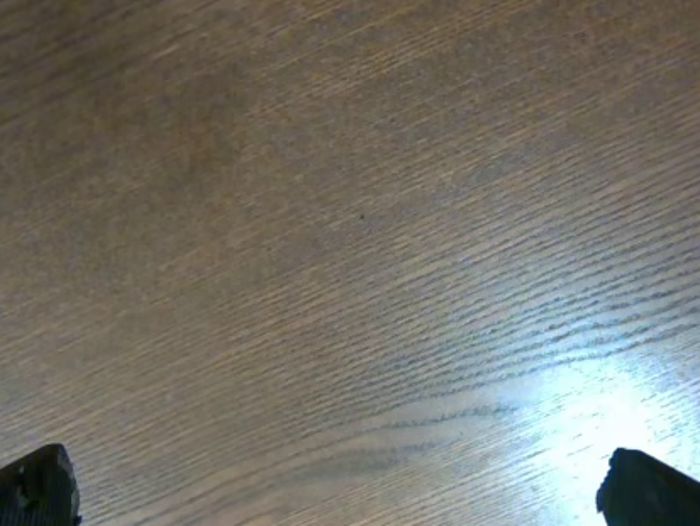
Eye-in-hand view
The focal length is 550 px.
1. How far is the spot at x=360, y=160 from me, looking through this camera?
Roughly 19.1 cm
2. Tell me how far into the scene the spot at x=348, y=22 sits, measured from the camera.
Roughly 18.3 cm
3. How distant is the spot at x=348, y=22 from the spot at x=366, y=492?
Roughly 17.3 cm
4. Please verify whether the lens is less than 10 cm from the spot at x=209, y=389. Answer yes or no.
No
5. Compute the depth of the spot at x=458, y=345 in camera coordinates.
Roughly 20.6 cm
